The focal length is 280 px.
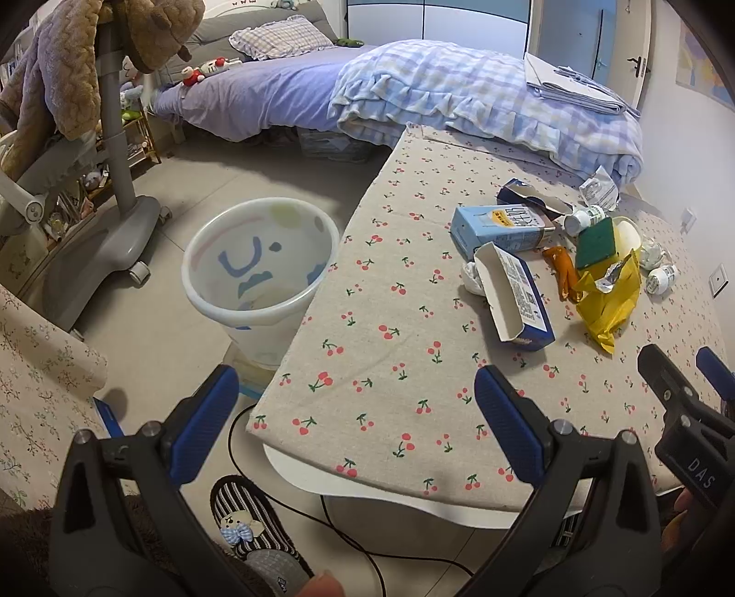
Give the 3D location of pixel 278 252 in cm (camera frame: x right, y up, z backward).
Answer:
(-11.9, 5.6, -42.0)

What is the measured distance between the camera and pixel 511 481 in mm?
144

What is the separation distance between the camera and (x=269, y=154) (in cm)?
109.9

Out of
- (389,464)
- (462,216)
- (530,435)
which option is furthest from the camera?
(462,216)

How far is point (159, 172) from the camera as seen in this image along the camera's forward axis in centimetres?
113.7

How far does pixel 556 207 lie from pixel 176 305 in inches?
31.46

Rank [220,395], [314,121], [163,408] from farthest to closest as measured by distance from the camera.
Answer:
1. [314,121]
2. [163,408]
3. [220,395]

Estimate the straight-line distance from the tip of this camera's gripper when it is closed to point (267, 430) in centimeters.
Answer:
9.7

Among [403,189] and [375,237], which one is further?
[403,189]

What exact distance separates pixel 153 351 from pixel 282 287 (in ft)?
1.307

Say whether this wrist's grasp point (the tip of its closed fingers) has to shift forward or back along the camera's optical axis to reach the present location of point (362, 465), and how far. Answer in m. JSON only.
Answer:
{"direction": "forward", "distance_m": 0.029}

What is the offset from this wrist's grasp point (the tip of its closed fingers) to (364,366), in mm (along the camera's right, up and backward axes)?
(7, -24, -78)

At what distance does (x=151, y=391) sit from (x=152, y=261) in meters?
0.443

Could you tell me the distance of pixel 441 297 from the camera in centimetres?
24.8

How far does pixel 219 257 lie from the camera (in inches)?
14.09

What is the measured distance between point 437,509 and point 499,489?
0.152ft

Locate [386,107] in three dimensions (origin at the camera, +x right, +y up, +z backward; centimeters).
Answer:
(6.4, 38.5, -50.9)

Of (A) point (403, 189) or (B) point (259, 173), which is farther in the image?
(B) point (259, 173)

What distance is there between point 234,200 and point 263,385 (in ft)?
2.395

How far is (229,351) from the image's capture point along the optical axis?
0.416 metres

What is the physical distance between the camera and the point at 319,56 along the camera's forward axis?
1102 millimetres

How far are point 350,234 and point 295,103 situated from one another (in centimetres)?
66.2

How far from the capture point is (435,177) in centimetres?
37.5

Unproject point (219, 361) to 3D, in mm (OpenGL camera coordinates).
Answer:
(-289, -152, -534)

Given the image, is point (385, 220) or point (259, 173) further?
point (259, 173)

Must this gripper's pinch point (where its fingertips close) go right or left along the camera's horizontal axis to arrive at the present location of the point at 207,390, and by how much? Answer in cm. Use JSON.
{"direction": "left", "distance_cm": 5.0}

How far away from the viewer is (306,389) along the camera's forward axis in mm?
197
